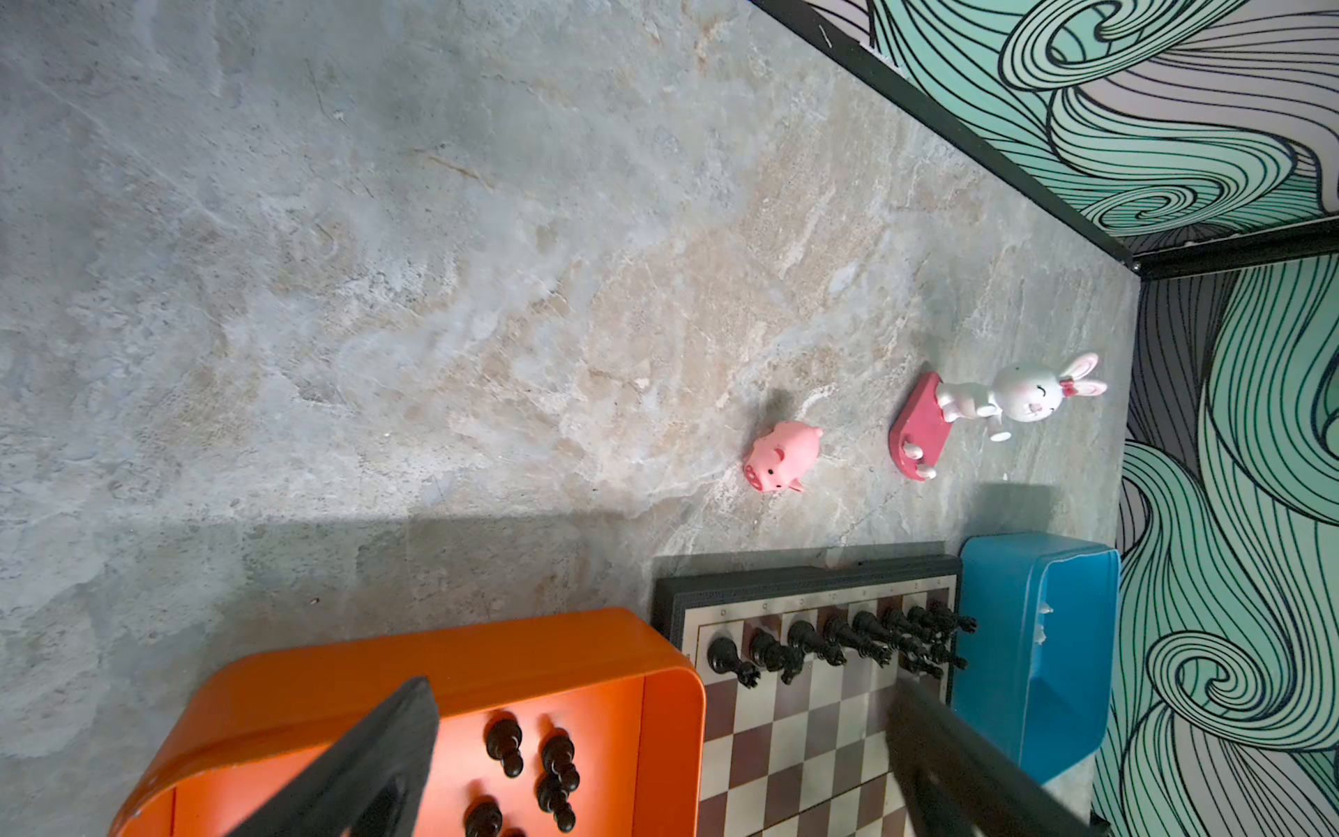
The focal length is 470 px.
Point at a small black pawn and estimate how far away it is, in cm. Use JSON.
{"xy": [722, 655], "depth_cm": 25.3}
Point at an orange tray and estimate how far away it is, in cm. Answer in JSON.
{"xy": [588, 675], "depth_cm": 17.9}
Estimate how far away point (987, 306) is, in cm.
41.9
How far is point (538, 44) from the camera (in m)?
0.211
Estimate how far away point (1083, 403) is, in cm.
53.7
